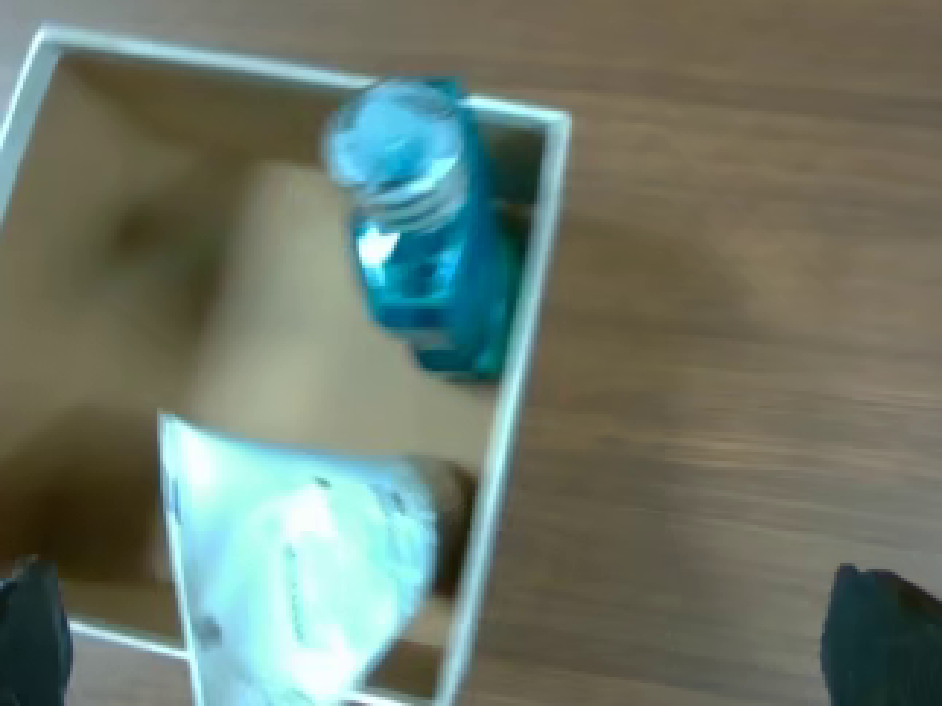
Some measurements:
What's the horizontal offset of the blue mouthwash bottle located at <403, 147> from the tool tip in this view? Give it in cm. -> 1.7 centimetres left
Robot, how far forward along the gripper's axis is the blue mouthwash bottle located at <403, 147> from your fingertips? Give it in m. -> Approx. 0.145 metres
